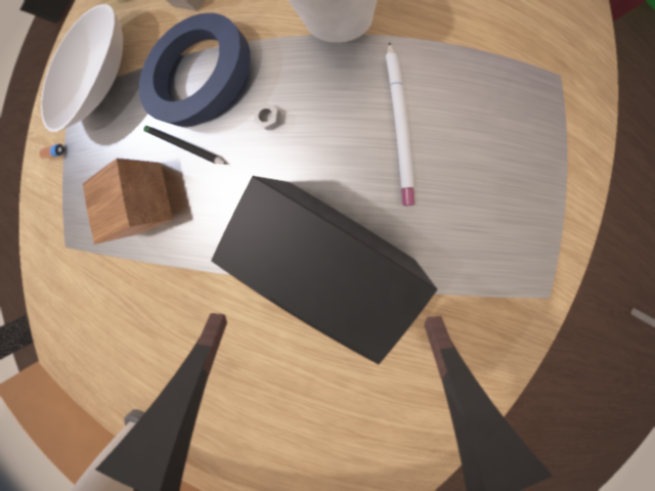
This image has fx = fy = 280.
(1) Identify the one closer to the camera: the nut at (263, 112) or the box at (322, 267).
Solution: the box
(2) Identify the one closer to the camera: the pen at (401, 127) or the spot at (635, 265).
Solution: the pen at (401, 127)
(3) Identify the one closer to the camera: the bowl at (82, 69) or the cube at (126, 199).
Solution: the cube
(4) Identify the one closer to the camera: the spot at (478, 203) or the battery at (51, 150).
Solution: the spot at (478, 203)
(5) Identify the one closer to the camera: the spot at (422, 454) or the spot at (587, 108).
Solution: the spot at (587, 108)
